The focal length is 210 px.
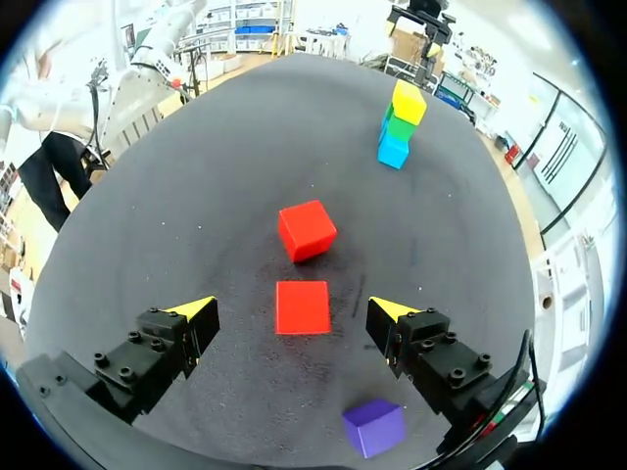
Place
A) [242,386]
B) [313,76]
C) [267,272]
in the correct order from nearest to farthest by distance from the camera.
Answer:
[242,386], [267,272], [313,76]

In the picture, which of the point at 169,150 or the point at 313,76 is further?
the point at 313,76

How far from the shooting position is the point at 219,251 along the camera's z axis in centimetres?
15.0

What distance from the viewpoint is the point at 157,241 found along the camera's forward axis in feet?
0.48

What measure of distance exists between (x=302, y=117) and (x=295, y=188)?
0.473 ft

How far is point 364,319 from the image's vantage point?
0.13m

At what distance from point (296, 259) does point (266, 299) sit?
0.04 m

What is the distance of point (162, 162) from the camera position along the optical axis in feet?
0.64

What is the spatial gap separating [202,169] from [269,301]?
0.489 ft

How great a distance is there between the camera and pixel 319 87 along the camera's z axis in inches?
13.63

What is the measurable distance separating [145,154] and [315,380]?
0.30 metres

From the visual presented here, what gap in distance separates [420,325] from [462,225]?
20.9cm

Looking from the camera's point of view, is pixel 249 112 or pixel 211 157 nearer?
pixel 211 157

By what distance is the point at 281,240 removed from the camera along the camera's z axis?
161mm

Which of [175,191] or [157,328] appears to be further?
[175,191]

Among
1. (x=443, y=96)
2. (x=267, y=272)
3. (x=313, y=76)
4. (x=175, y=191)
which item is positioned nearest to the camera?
(x=267, y=272)

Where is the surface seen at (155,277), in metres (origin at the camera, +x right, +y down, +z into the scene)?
(-0.113, 0.039, 0.130)

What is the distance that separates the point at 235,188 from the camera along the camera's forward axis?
184 mm

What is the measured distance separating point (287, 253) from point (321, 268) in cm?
2.8

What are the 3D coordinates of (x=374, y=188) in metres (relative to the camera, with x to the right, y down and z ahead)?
(0.078, -0.042, 0.204)

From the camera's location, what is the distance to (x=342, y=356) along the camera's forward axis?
0.390 feet

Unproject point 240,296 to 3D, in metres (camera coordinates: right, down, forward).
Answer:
(-0.041, 0.047, 0.134)

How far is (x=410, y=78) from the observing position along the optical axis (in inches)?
96.54
